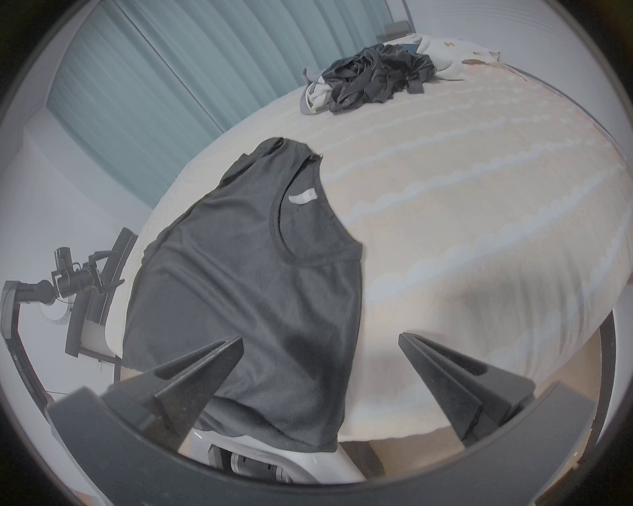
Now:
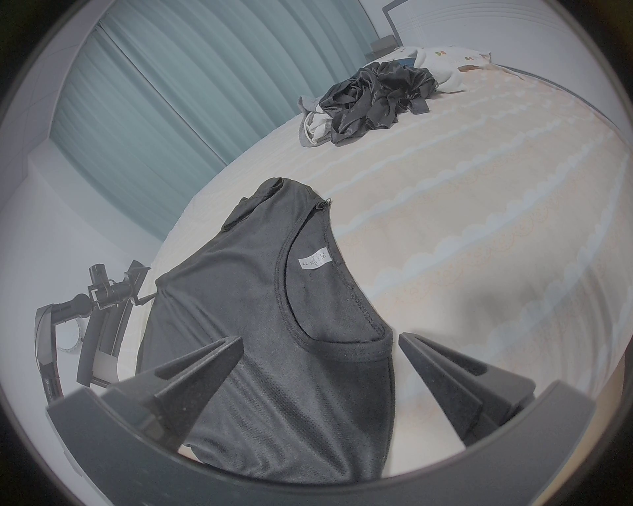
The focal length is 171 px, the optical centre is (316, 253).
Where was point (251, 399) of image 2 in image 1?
[237, 314]
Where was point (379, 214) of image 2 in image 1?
[362, 166]
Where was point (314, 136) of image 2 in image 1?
[313, 105]
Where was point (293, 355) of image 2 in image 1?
[278, 271]
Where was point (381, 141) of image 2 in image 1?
[374, 112]
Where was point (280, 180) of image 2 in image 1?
[281, 139]
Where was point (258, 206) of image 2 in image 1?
[258, 160]
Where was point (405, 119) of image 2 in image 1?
[400, 97]
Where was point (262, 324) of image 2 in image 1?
[254, 251]
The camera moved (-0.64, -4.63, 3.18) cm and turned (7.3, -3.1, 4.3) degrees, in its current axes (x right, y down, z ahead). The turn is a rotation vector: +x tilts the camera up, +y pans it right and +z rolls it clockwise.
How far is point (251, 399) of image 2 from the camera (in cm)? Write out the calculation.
Same point in image 1: (237, 314)
Lens distortion: too large to triangulate
Depth ≈ 12.3 cm
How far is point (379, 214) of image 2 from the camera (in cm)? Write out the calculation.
Same point in image 1: (362, 166)
Lens distortion: too large to triangulate
Depth ≈ 17.4 cm
